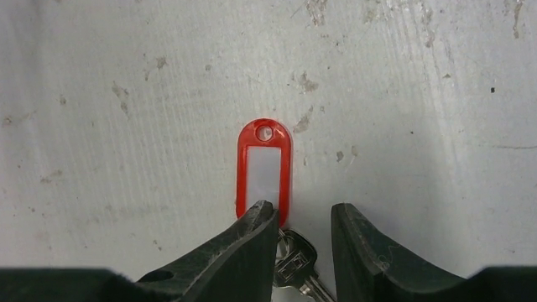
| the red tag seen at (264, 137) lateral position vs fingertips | 1.6 cm left. |
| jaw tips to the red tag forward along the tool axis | 2.7 cm. |
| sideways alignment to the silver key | 0.4 cm left. |
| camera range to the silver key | 15.6 cm. |
